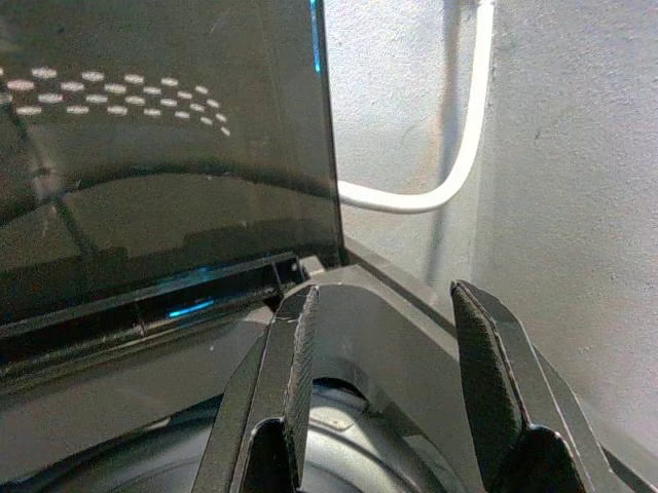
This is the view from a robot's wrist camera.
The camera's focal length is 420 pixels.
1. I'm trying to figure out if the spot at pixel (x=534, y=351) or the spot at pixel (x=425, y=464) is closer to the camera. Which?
spot at pixel (x=534, y=351)
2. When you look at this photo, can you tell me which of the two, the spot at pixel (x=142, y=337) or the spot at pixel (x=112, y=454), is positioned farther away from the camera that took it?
spot at pixel (x=112, y=454)
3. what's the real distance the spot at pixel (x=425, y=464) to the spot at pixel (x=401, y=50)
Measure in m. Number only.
0.473
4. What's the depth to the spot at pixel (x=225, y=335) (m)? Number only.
0.319
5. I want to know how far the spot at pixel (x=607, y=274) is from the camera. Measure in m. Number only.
0.546
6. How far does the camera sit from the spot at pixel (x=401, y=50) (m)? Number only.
0.536
